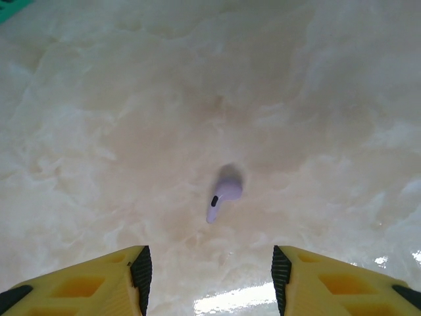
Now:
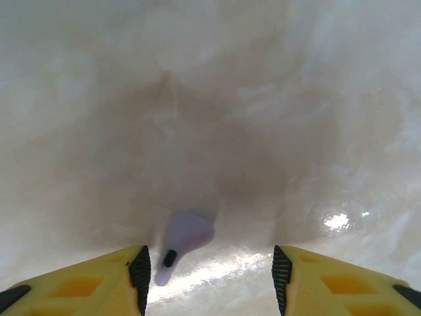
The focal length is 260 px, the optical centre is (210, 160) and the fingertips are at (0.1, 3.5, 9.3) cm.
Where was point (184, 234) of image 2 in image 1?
[224, 192]
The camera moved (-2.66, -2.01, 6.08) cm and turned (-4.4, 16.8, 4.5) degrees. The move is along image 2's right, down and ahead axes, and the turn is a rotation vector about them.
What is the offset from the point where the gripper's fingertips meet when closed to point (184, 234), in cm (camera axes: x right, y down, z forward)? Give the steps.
In image 1: (224, 192)
Lens distortion: small
Without the rotation = (224, 192) rotated by (4.4, -16.8, -4.5) degrees = (149, 174)
Shift in y = 174 - 234 = -60 px
Pixels from centre = 174 - 160 = 14 px
Depth = (focal length × move down - pixels from centre × move ahead) / shift = (260 × (-2.01) - 14 × 6.08) / (-60) = (-522.6 - 85.12) / (-60) = -607.72 / (-60) = 10.1 cm
Right of the camera = (x - centre x) × depth / focal length = (184 - 210) × 10.1 / 260 = -1.0 cm
Down from the camera = (y - centre y) × depth / focal length = (234 - 160) × 10.1 / 260 = 2.9 cm
Offset = (right, down, depth) - fingertips = (-1.0, 2.9, 10.1) - (0.1, 3.5, 9.3) = (-1.1, -0.6, 0.8) cm
Between the fingers? maybe
